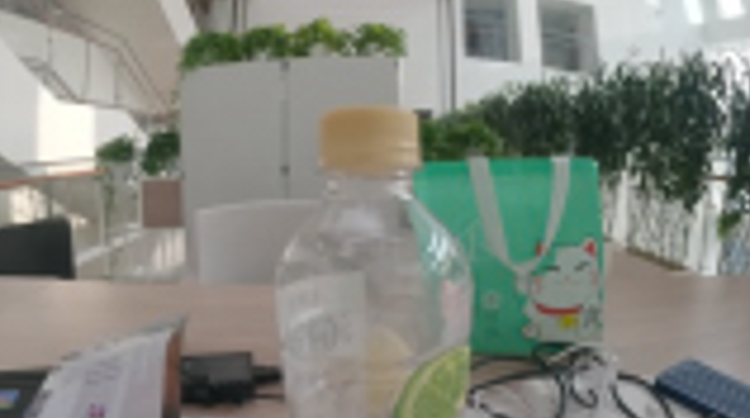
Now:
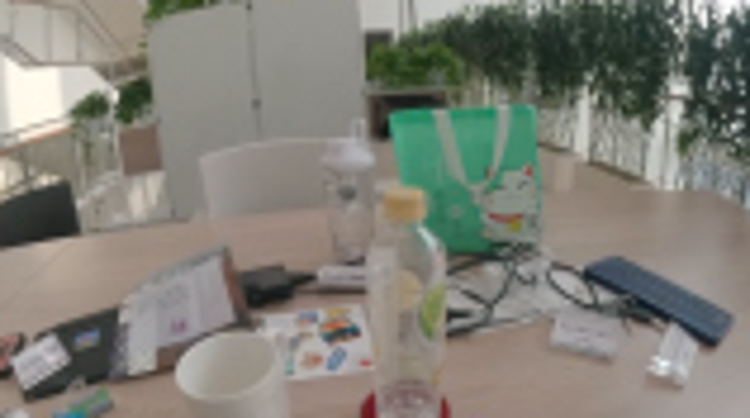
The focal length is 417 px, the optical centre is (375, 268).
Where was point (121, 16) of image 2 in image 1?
[164, 68]
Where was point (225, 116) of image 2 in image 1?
[252, 180]
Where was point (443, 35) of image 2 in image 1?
[483, 114]
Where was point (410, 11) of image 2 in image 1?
[451, 92]
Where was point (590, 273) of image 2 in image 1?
[663, 385]
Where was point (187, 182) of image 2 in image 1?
[207, 244]
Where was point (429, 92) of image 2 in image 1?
hidden
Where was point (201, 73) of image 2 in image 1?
[231, 132]
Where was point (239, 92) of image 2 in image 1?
[269, 156]
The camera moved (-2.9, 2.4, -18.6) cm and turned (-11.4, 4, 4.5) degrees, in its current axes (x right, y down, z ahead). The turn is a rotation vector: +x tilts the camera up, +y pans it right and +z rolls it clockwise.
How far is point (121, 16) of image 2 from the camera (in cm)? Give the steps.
Same point in image 1: (164, 68)
Lens distortion: too large to triangulate
Depth ~ 471.3 cm
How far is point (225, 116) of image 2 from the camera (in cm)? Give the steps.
Same point in image 1: (252, 180)
Lens distortion: too large to triangulate
Depth ~ 275.5 cm
